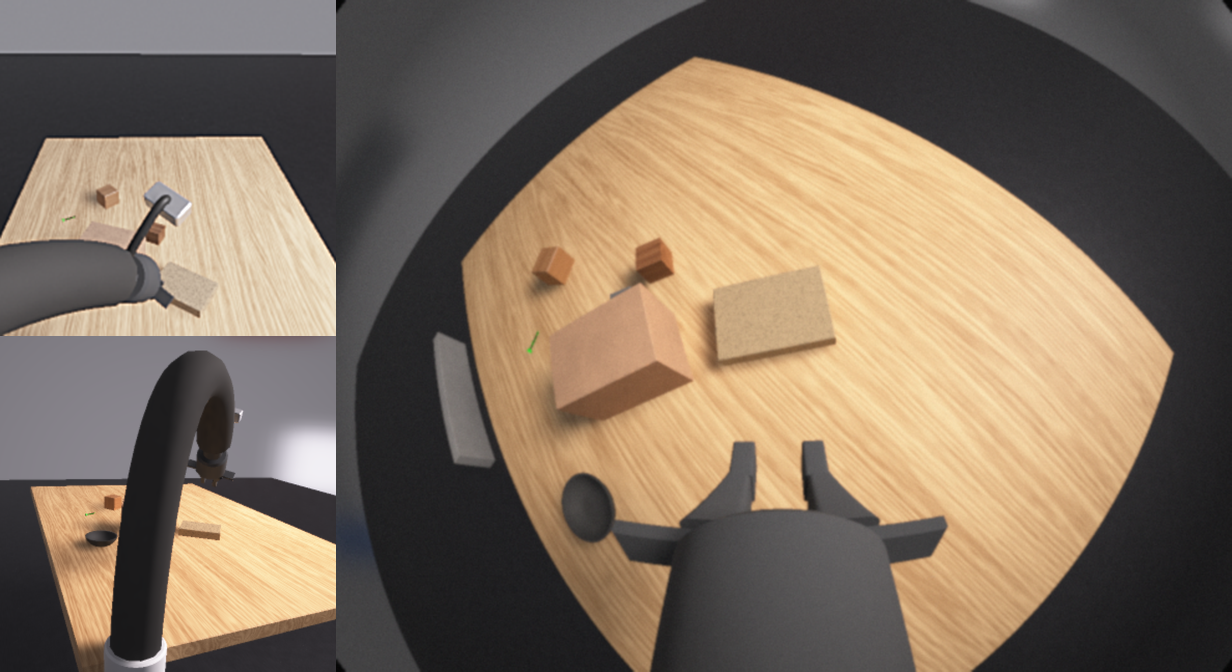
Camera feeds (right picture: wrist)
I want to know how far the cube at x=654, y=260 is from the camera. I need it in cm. 39.2 cm.
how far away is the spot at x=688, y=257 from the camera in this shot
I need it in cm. Close to 43.0 cm.
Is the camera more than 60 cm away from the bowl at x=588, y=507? No.
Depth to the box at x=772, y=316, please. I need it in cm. Maybe 35.6 cm.
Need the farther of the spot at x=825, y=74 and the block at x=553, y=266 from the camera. The spot at x=825, y=74, by depth.
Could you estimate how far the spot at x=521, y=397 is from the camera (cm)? Close to 40.9 cm.
